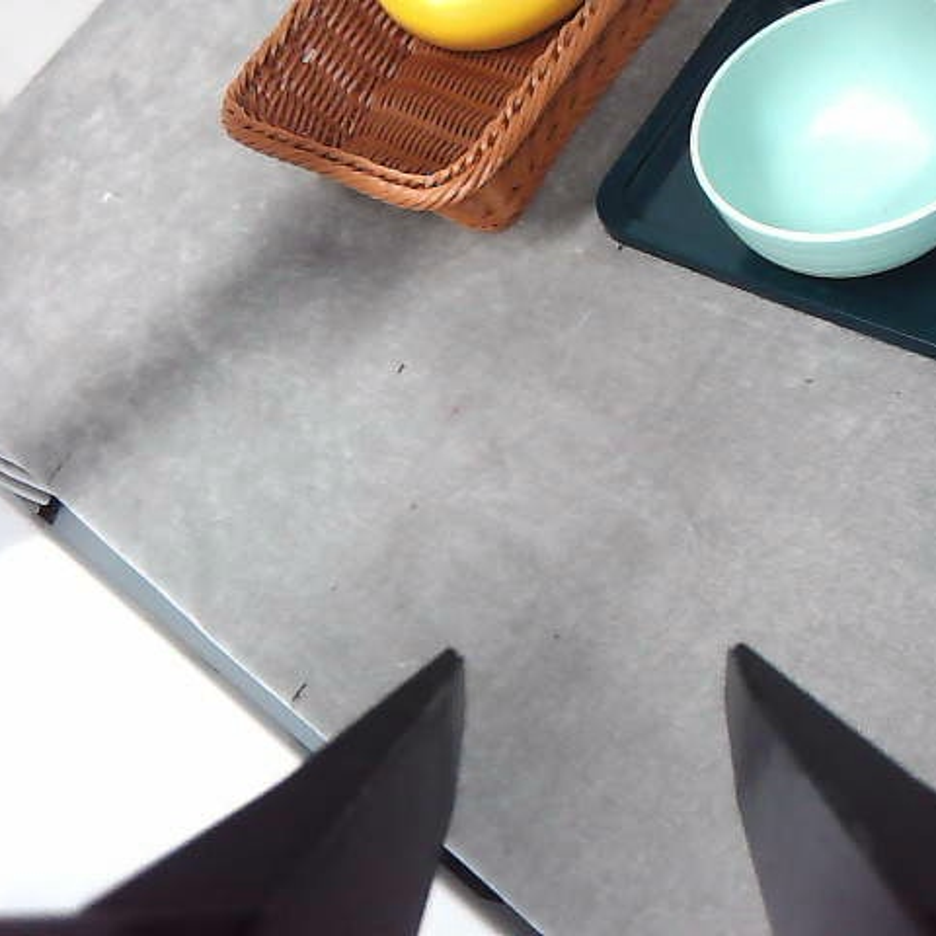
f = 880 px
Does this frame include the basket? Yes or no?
yes
